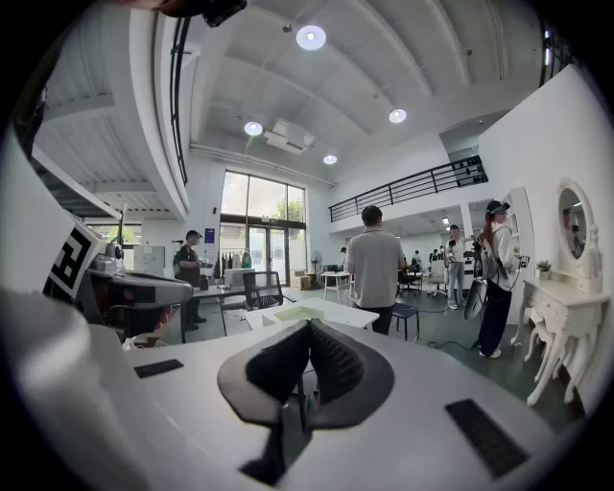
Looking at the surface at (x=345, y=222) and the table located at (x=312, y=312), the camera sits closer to the table located at (x=312, y=312).
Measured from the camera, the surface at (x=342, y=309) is 111 cm away.
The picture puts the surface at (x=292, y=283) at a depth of 607 cm.
